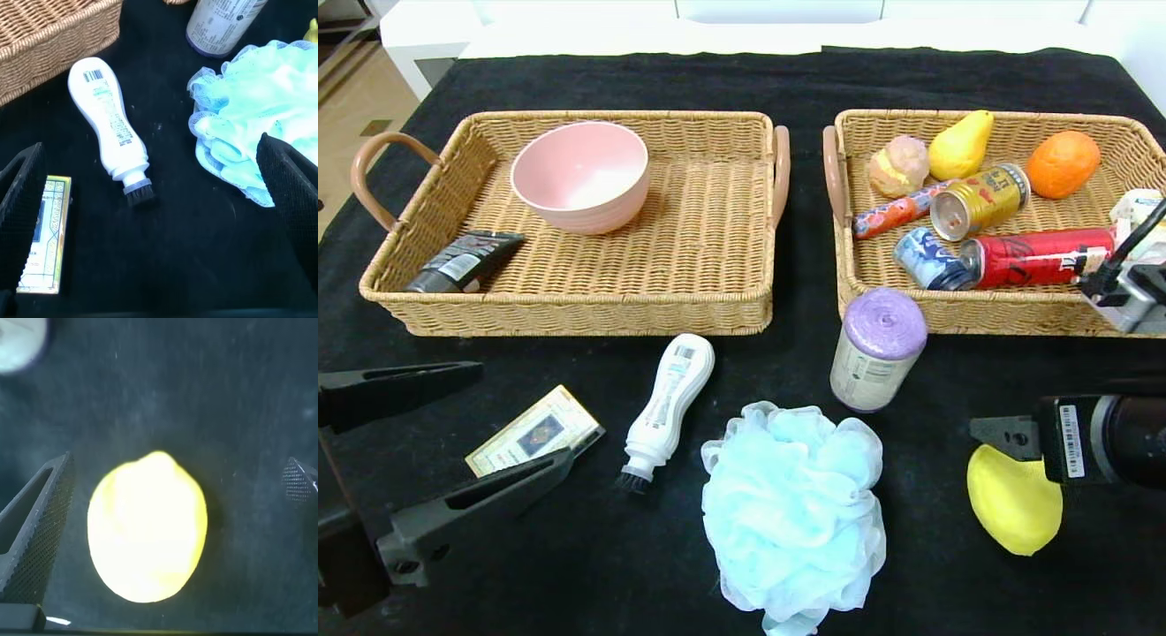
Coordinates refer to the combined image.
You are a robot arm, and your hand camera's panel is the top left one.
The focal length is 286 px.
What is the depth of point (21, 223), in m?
0.09
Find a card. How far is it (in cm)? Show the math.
Location: (47, 234)
Edges: (38, 293), (52, 176)
Apparent span = √((52 − 38)² + (293 − 176)²) = 118 px
Actual span ≈ 9.5 cm
Depth = focal length × actual span / apparent span = 286 × 9.5 / 118 = 23.0 cm
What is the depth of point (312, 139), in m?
0.22
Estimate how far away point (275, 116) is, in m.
0.22
